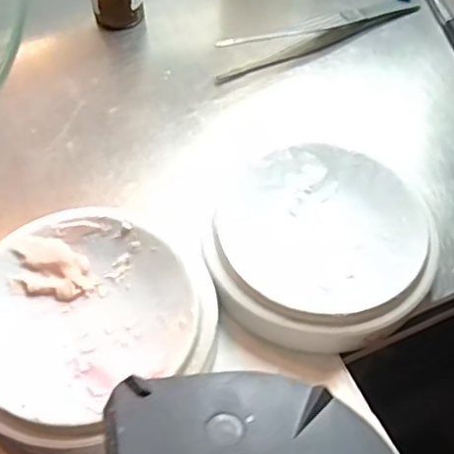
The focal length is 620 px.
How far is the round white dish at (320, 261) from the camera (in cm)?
24.3
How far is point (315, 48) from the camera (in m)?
0.314
